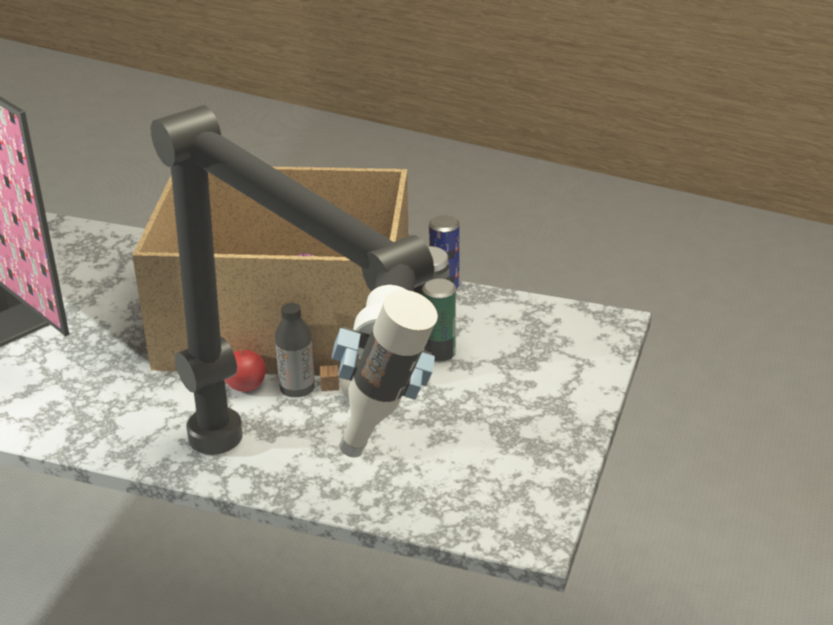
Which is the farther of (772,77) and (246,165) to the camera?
(772,77)

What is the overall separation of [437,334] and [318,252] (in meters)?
0.337

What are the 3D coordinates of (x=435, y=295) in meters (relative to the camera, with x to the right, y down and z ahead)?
(0.030, -0.026, 2.030)

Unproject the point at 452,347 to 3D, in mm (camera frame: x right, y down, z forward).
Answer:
(59, 56, 2095)

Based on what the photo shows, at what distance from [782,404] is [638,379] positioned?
397mm

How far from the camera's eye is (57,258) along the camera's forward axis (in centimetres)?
239.5

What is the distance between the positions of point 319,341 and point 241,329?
125mm

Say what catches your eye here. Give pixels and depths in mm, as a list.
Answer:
- block (329, 378): 2031 mm
- can (446, 319): 2055 mm

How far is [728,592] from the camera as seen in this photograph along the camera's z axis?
2950mm

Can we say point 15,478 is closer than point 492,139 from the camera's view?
Yes

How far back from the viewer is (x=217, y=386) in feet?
6.148

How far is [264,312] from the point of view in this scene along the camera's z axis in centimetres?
201.8

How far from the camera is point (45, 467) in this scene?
1.925 m

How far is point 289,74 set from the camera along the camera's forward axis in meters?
5.119

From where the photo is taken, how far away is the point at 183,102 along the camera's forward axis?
521.0cm

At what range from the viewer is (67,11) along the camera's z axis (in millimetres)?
5531

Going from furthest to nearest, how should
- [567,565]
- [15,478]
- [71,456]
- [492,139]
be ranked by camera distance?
[492,139] → [15,478] → [71,456] → [567,565]

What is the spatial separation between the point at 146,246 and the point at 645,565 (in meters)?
1.556
